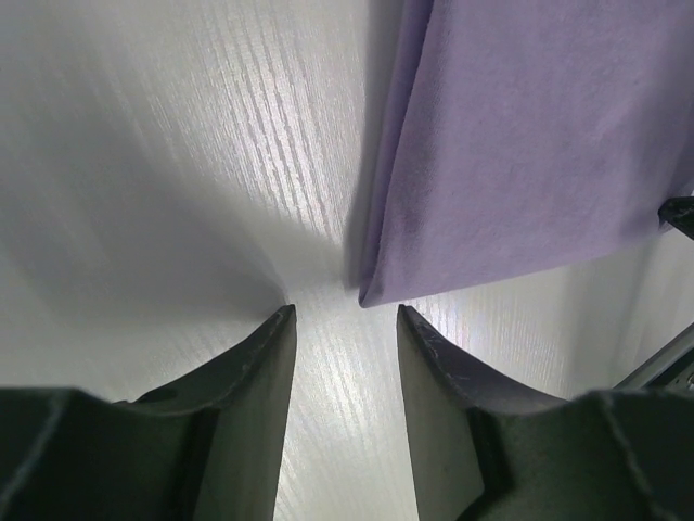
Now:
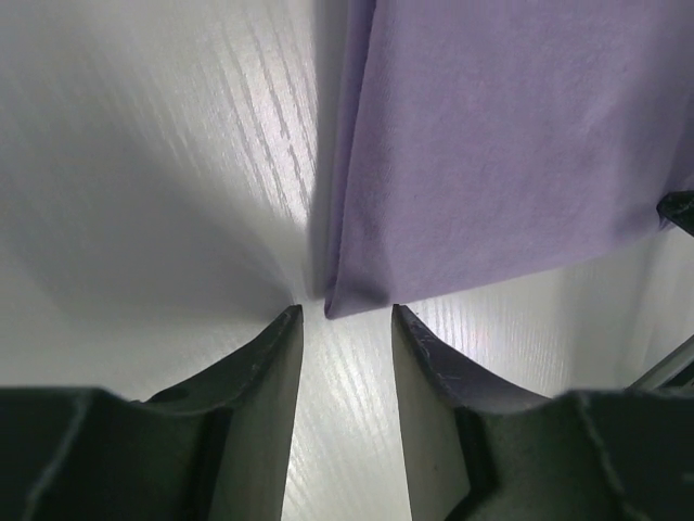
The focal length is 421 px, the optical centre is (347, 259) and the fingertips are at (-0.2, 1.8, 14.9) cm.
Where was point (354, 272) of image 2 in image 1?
[392, 263]
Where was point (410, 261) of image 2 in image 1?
[443, 253]
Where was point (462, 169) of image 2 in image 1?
[494, 170]
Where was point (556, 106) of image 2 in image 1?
[574, 115]
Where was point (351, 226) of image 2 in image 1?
[393, 219]
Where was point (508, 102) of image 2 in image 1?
[535, 109]
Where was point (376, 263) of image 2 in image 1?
[414, 254]
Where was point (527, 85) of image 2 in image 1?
[551, 94]
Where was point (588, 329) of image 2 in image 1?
[588, 326]
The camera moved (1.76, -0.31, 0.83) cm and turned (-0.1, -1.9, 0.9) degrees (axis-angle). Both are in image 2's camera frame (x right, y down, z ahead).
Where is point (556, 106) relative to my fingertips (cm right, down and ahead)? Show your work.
In image 1: (574, 115)
Lens distortion: small
With the camera's turn undone = (574, 115) rotated by (0.1, 1.9, -0.9) degrees = (590, 108)
Parallax in x = 590 − 556 = 34 px
Pixels from centre = 590 − 347 = 243 px
Depth = (focal length × move right − pixels from centre × move ahead) ÷ parallax = (421 × 1.76 − 243 × 0.83) ÷ 34 = (740.96 − 201.69) ÷ 34 = 539.27 ÷ 34 = 15.9 cm
Right of the camera = (x − centre x) × depth ÷ focal length = (556 − 347) × 15.9 ÷ 421 = 7.9 cm
Down from the camera = (y − centre y) × depth ÷ focal length = (106 − 259) × 15.9 ÷ 421 = -5.8 cm
From the fingertips = (right, down, depth) − fingertips = (7.9, -5.8, 15.9) − (-0.2, 1.8, 14.9) = (8.1, -7.6, 1.0) cm
Would the fingertips close on that exact spot? no
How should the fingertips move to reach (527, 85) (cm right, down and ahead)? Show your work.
In image 1: (551, 94)
Lens distortion: small
With the camera's turn undone = (551, 94) rotated by (0.1, 1.9, -0.9) degrees = (566, 87)
Parallax in x = 566 − 527 = 39 px
Pixels from centre = 566 − 347 = 219 px
Depth = (focal length × move right − pixels from centre × move ahead) ÷ parallax = (421 × 1.76 − 219 × 0.83) ÷ 39 = (740.96 − 181.77) ÷ 39 = 559.19 ÷ 39 = 14.3 cm
Right of the camera = (x − centre x) × depth ÷ focal length = (527 − 347) × 14.3 ÷ 421 = 6.1 cm
Down from the camera = (y − centre y) × depth ÷ focal length = (85 − 259) × 14.3 ÷ 421 = -5.9 cm
From the fingertips = (right, down, depth) − fingertips = (6.1, -5.9, 14.3) − (-0.2, 1.8, 14.9) = (6.3, -7.7, -0.6) cm
Would the fingertips close on that exact spot? no
